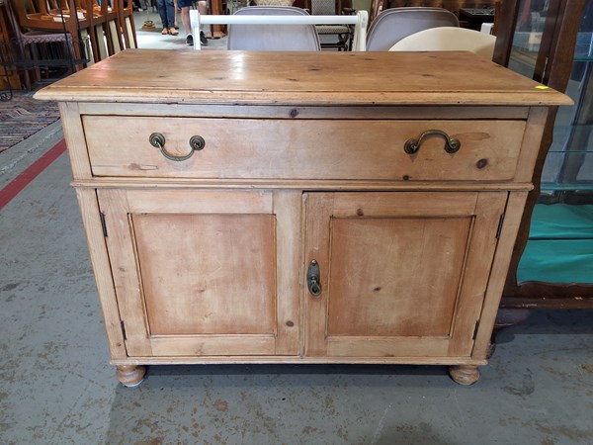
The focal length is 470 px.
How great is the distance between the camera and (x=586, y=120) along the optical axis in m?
1.48

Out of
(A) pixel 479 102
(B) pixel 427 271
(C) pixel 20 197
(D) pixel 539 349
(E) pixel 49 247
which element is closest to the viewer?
(A) pixel 479 102

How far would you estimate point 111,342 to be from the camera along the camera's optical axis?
120 cm

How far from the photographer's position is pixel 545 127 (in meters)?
1.08

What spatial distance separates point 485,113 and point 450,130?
8 centimetres

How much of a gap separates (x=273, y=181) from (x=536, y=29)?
0.79 metres

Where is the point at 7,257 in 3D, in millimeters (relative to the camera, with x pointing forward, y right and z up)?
(1836, -1136, -138)

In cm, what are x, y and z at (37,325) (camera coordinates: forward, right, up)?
(149, -83, -33)

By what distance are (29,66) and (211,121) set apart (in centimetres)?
400

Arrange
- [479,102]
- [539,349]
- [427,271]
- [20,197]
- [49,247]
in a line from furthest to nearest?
[20,197], [49,247], [539,349], [427,271], [479,102]

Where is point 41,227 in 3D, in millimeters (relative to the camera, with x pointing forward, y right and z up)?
(2057, -1125, -24)

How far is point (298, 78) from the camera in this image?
3.39ft

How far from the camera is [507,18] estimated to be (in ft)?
4.03

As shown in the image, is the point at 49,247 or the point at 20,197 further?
the point at 20,197

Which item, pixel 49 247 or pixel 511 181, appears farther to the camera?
pixel 49 247

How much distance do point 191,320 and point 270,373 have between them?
0.30m

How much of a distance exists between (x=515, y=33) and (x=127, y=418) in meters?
1.42

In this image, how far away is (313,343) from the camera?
47.9 inches

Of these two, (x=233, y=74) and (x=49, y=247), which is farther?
(x=49, y=247)

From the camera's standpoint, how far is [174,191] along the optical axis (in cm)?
102

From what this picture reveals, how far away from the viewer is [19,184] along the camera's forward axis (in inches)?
97.2

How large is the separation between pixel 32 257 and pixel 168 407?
1.00m

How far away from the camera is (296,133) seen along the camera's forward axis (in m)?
0.97
